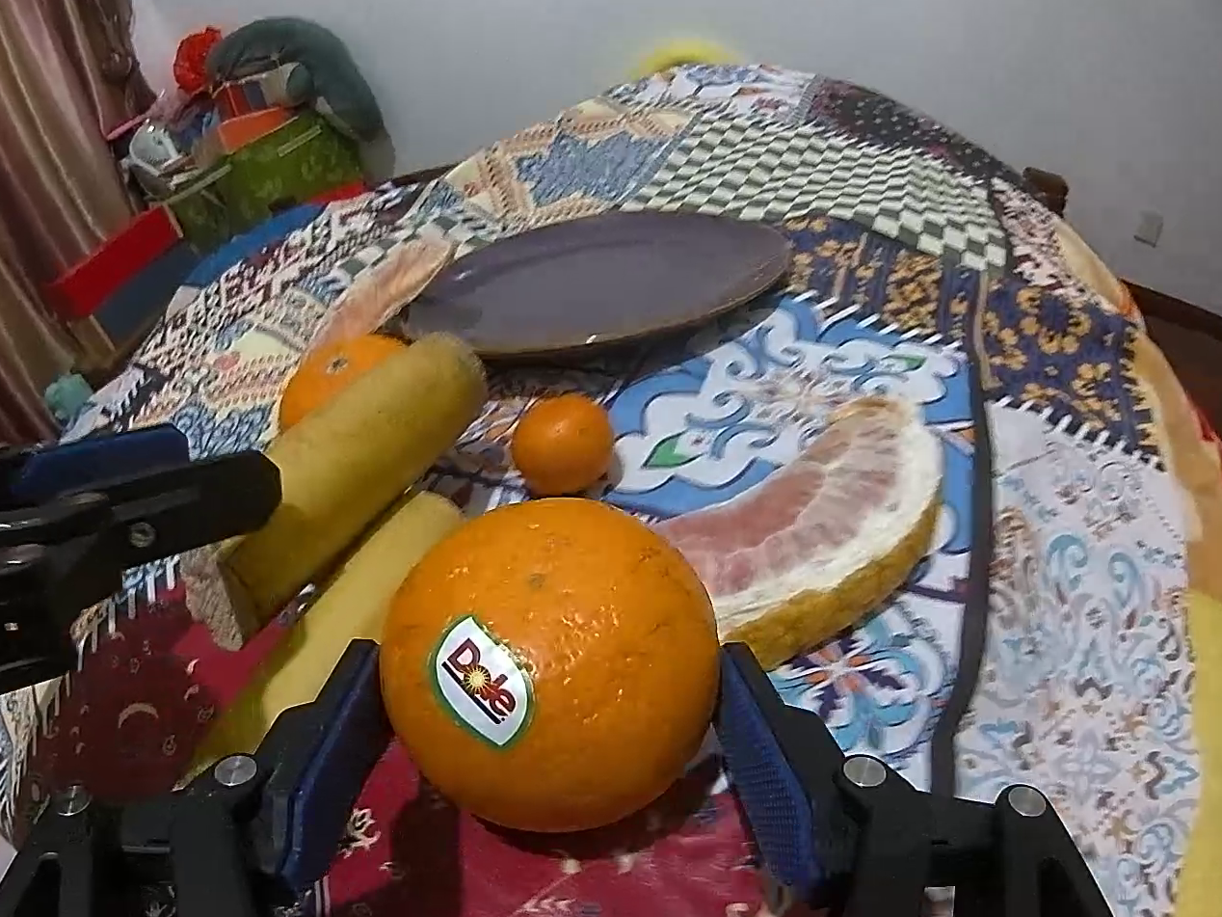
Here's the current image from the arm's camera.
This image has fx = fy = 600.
How wide should I open the fingers to get around the large sticker-marked orange? Round it. -> 6 cm.
Depth reading at the pink pomelo segment? Round it. -> 14 cm.
The large sticker-marked orange at pixel (552, 662) to the pink pomelo segment at pixel (813, 525), how far? Round it. -> 9 cm.
